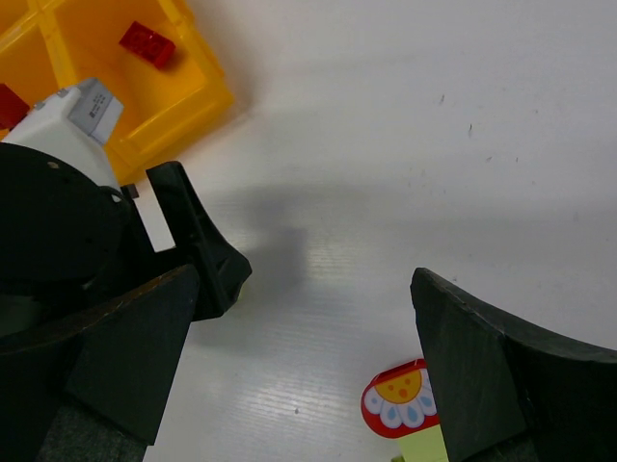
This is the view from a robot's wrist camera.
- extra camera distance pixel (x=295, y=343) compared to pixel (x=30, y=428): 24.6 cm
- viewer distance to pixel (x=385, y=118): 32.9 cm
- pixel (x=244, y=168) → pixel (x=295, y=343) length: 16.6 cm
- sensor-to-pixel (x=376, y=402) distance: 25.6 cm
